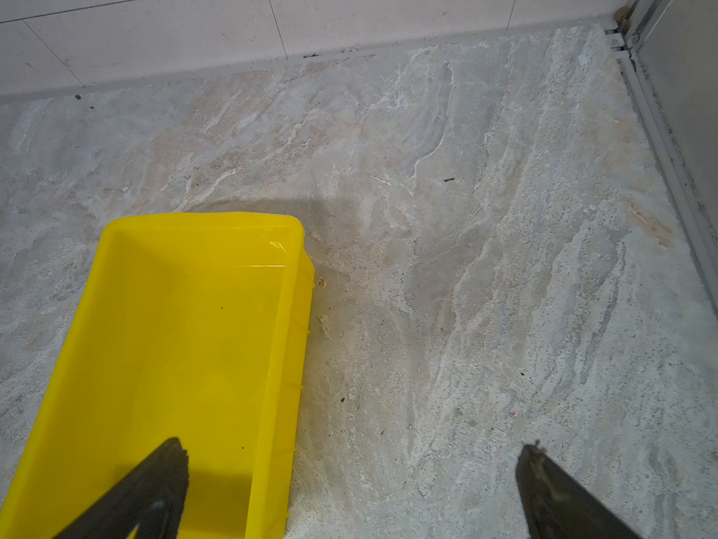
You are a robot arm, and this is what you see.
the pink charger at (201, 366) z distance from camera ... Pink charger not found.
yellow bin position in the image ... (293, 326)
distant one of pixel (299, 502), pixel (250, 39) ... Pixel (250, 39).
